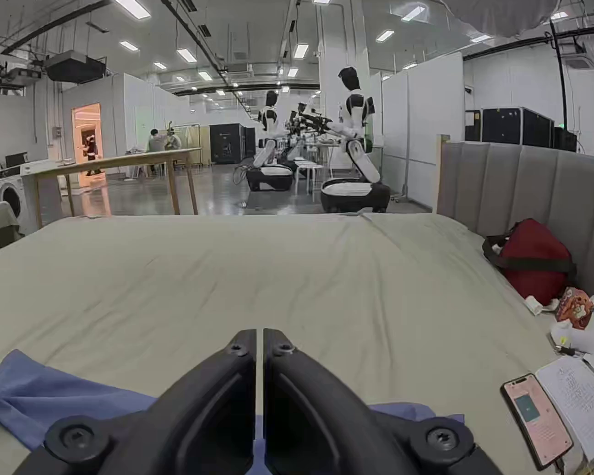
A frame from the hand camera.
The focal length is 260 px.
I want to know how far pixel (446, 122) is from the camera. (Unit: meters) 2.31
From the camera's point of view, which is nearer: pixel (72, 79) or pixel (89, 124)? pixel (72, 79)
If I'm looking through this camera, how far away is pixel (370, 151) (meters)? 2.53
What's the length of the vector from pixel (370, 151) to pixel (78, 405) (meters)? 2.77
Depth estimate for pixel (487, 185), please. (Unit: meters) 0.77
